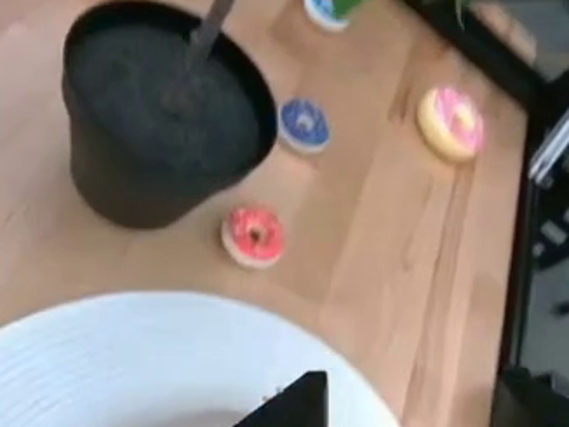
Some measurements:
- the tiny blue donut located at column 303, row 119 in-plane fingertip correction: left 4.3 cm, then up 3.4 cm
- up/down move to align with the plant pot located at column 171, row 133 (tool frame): up 3.4 cm
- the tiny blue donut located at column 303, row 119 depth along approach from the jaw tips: 40.5 cm
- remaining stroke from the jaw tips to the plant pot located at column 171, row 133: 22.7 cm
